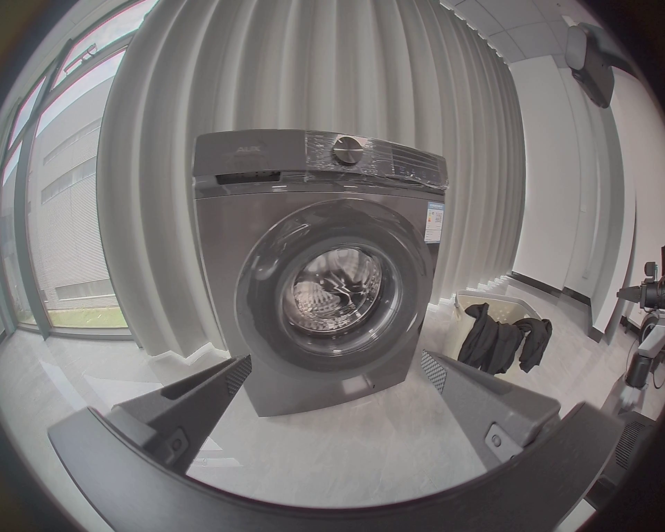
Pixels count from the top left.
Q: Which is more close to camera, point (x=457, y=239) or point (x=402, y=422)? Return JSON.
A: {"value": "point (x=402, y=422)"}
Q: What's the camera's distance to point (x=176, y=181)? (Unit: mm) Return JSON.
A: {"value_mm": 523}
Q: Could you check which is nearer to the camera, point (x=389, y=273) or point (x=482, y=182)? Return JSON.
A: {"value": "point (x=389, y=273)"}
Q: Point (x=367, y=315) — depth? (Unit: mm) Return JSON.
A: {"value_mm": 542}
